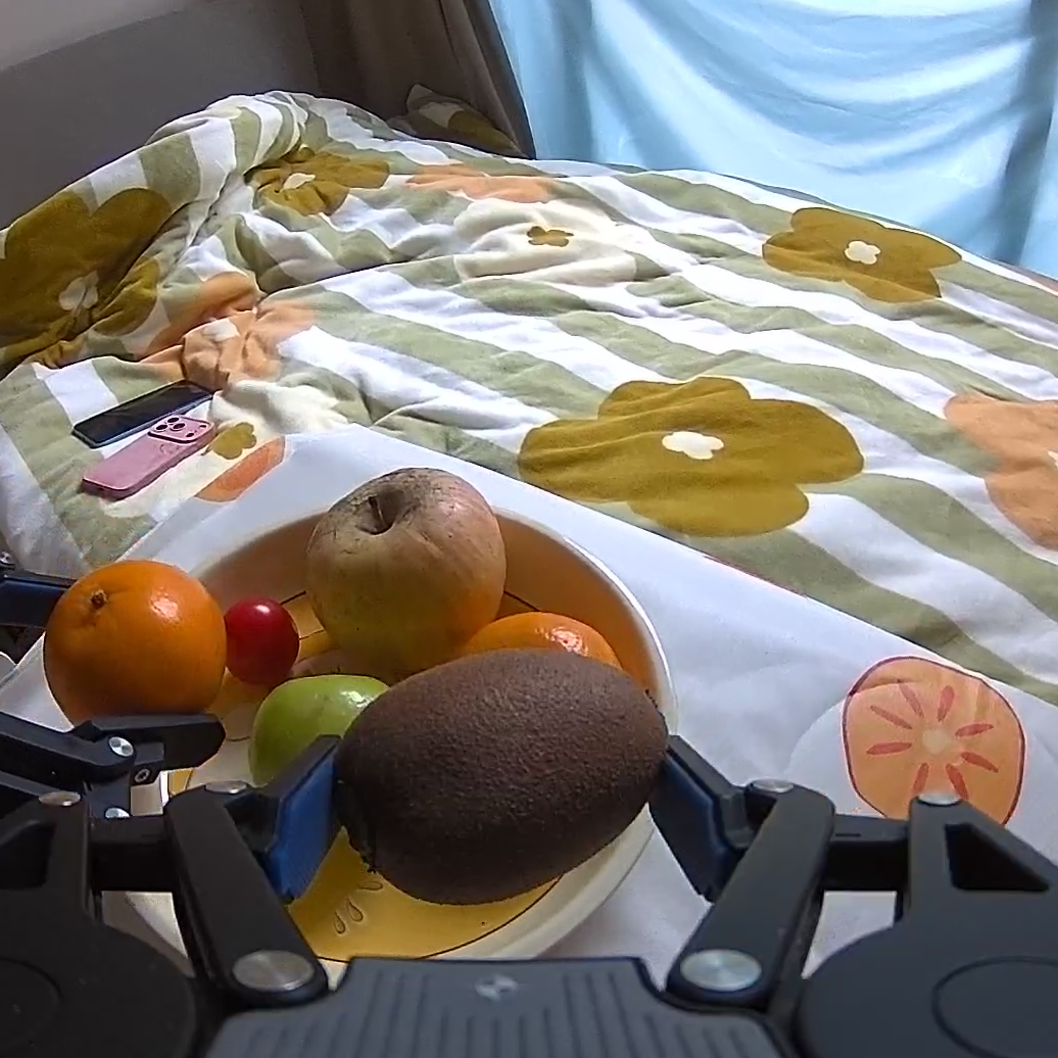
Which horizontal direction in the frame leads the glossy red fruit at (259,626) to the kiwi at (492,769)?
right
I need the green fruit at (322,705) at the kiwi at (492,769). Do I move it left or right in the picture?
right
So to get the kiwi at (492,769) to the glossy red fruit at (259,626), are we moving it closer to the camera or farther from the camera?
farther
